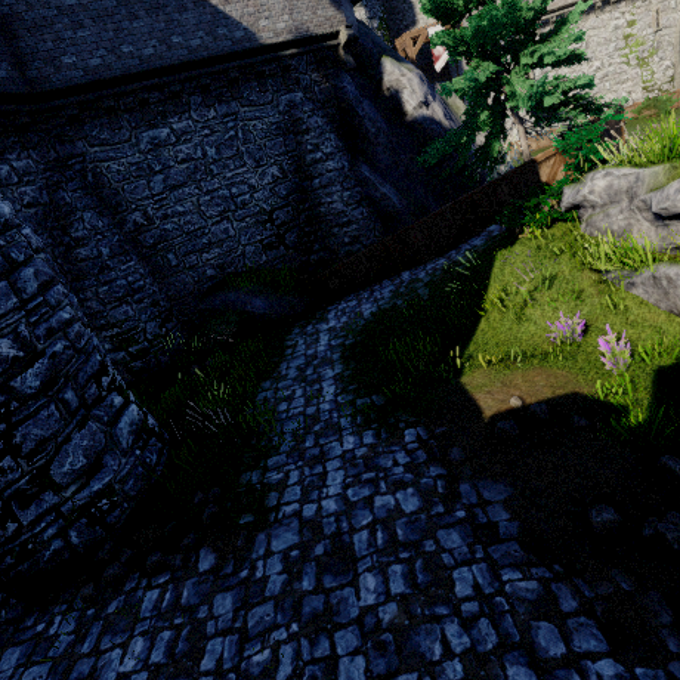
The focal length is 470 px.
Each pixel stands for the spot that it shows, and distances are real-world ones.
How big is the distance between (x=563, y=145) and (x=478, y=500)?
26.2ft

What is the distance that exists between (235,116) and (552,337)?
12179mm

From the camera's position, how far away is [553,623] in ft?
14.8

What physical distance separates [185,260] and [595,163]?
38.4ft

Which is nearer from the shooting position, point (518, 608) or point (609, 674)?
point (609, 674)

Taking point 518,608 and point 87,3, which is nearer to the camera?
point 518,608

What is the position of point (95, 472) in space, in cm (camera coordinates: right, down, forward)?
(-400, 213, 772)

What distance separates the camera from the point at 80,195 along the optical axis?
41.7ft

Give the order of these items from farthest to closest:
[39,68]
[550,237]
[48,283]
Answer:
[39,68] → [550,237] → [48,283]

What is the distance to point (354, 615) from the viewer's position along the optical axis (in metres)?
5.12

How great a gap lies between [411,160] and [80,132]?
36.8 feet

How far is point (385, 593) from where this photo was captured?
5214 mm

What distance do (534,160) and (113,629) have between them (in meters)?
15.1

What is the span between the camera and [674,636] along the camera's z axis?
4.24 metres

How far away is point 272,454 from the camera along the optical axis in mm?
8206

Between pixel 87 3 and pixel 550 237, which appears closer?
pixel 550 237

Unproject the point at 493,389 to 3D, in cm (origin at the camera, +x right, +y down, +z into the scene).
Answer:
(255, 80, 813)

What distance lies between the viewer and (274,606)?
547 cm

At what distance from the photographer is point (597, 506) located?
5423 mm

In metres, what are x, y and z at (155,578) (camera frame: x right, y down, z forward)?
(-2.44, 3.12, 6.38)

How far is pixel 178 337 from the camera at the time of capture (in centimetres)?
1419

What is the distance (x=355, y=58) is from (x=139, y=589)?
1907cm

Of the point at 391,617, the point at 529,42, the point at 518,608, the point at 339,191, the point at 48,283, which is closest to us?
the point at 518,608
